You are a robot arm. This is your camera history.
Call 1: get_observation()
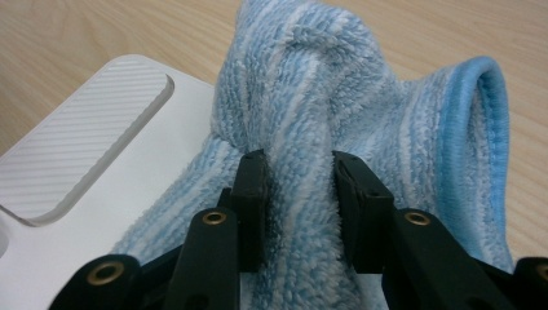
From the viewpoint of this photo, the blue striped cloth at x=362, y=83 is 0.091 meters away.
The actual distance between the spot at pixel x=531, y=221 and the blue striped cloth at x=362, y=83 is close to 0.106 meters.
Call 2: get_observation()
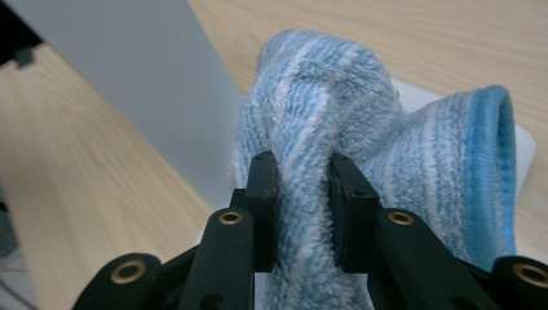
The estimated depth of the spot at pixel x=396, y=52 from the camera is 0.230 meters.
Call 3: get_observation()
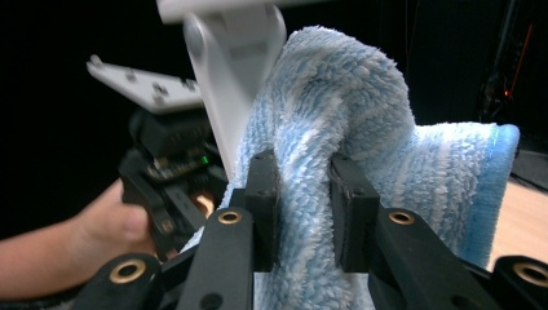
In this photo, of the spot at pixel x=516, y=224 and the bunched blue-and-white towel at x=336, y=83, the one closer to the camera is the bunched blue-and-white towel at x=336, y=83.
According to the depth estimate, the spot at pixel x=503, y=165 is 0.094 meters from the camera.
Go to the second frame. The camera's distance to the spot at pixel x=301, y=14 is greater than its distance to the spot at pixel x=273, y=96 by 0.185 meters.
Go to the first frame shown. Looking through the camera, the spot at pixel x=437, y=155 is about 0.078 meters away.
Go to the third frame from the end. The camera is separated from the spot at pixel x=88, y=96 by 0.164 meters.
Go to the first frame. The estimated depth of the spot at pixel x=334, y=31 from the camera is 0.084 meters.
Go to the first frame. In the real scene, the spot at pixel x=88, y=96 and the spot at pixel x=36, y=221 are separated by 0.075 meters, point to point.
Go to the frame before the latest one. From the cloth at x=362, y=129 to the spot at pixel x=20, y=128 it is 0.320 meters.
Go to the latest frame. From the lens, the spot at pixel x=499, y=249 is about 0.348 meters away.
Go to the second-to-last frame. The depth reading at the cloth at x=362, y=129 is 0.110 meters.
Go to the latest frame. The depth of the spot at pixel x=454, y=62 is 1.405 meters.
